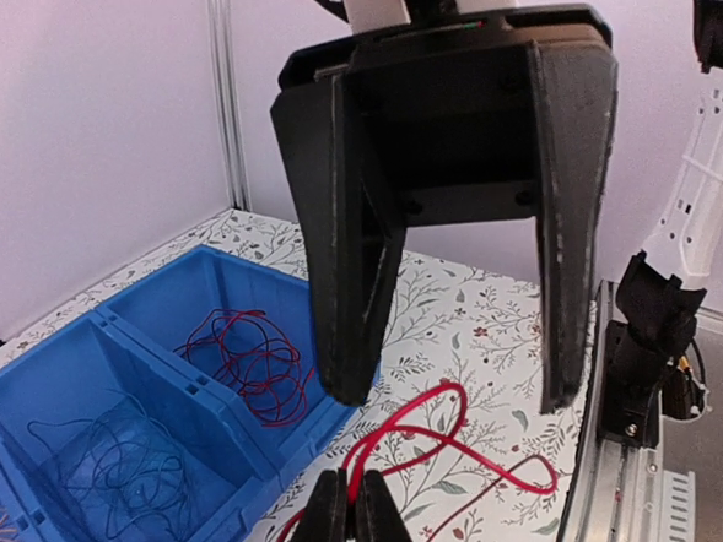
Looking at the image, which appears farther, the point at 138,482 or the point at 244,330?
the point at 244,330

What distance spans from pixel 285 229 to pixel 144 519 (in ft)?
1.80

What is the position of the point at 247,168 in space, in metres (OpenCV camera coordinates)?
(-0.242, -0.218, 0.849)

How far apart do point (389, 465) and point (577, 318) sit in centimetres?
31.6

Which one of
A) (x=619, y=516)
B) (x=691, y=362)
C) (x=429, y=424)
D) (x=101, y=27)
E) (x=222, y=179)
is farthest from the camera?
(x=222, y=179)

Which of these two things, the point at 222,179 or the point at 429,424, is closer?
the point at 429,424

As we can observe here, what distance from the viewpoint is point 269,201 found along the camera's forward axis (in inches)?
33.86

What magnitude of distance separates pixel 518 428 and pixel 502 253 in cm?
33.8

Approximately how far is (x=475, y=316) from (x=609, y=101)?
465 mm

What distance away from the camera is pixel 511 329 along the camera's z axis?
0.50m

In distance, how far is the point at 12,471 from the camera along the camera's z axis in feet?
0.62

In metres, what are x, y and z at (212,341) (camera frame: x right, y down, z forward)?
(-0.176, 0.084, 0.471)

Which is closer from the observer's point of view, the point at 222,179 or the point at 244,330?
the point at 244,330

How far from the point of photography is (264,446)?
0.27m

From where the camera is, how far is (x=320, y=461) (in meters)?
0.34

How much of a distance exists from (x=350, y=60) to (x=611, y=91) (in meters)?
0.07

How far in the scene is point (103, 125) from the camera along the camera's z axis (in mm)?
563

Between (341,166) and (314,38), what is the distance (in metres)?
0.66

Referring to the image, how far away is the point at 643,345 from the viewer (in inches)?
14.13

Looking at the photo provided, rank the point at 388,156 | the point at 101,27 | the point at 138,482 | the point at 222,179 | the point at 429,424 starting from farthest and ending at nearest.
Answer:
the point at 222,179
the point at 101,27
the point at 429,424
the point at 138,482
the point at 388,156

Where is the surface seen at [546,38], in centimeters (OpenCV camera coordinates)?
(4.6, -5.8, 8.6)

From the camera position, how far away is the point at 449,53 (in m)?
0.09

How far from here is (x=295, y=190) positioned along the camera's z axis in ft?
0.32
